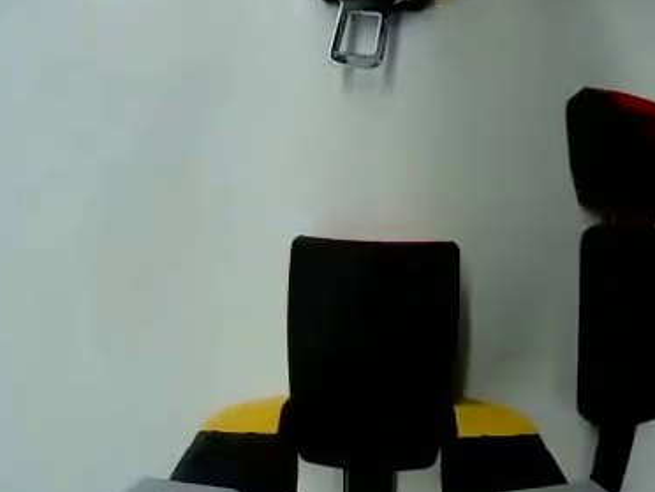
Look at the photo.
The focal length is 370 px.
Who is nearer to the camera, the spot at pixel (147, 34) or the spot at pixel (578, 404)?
The spot at pixel (578, 404) is nearer.

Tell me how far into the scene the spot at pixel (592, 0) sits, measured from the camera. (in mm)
It's about 129 millimetres away.

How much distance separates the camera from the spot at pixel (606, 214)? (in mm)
About 115 millimetres.

